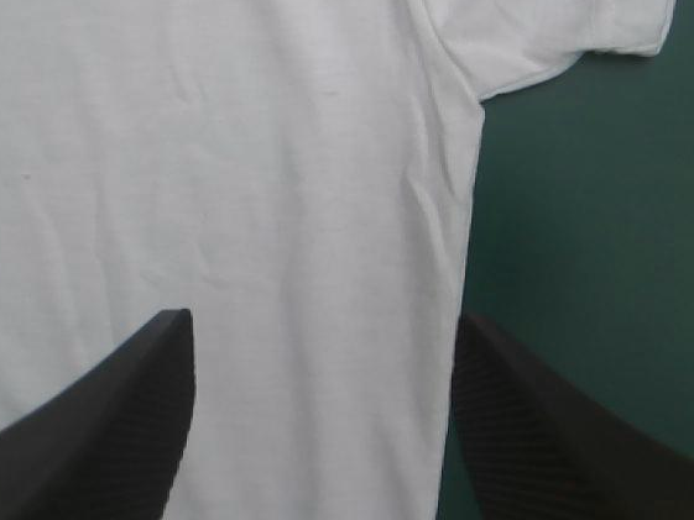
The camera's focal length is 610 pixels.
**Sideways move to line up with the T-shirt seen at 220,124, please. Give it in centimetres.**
Left by 4 centimeters

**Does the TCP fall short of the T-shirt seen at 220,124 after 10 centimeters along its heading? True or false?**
True

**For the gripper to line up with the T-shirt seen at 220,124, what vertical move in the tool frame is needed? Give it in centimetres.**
Up by 1 centimeter

